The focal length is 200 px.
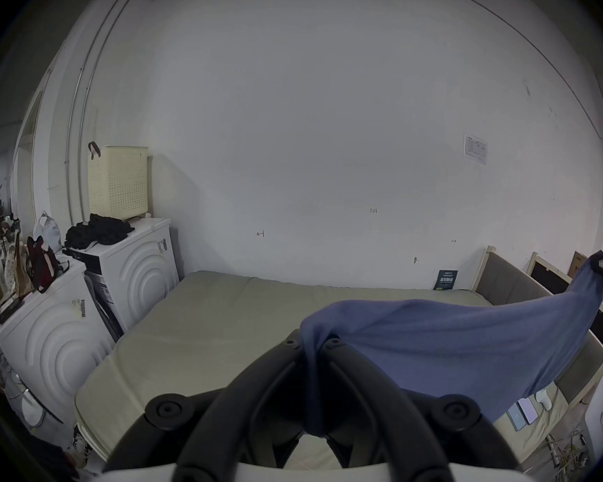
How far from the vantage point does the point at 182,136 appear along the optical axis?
3.413ft

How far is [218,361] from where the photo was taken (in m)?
0.603

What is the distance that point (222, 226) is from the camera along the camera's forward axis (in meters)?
1.209

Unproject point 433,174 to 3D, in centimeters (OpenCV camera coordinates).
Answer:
(77.0, -39.8, 95.7)

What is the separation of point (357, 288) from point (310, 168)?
0.759m

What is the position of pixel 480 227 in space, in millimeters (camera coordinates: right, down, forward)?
(1238, -98, 1005)

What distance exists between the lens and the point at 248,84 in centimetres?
90.6

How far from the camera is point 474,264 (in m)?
1.090

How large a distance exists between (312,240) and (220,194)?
2.063 feet

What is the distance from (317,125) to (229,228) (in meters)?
0.806

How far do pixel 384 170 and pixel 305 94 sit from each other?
2.030ft

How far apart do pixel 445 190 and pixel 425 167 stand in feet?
0.656

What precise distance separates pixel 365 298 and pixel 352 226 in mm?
424

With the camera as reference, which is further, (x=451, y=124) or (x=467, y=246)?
(x=467, y=246)

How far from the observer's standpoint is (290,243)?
3.915ft

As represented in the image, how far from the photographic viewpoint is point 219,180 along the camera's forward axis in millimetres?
1115

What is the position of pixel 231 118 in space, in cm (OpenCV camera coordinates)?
(-42.3, -72.0, 98.6)

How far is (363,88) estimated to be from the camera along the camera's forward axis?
0.854 metres

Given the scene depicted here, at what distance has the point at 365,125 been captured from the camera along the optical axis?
92.7 cm
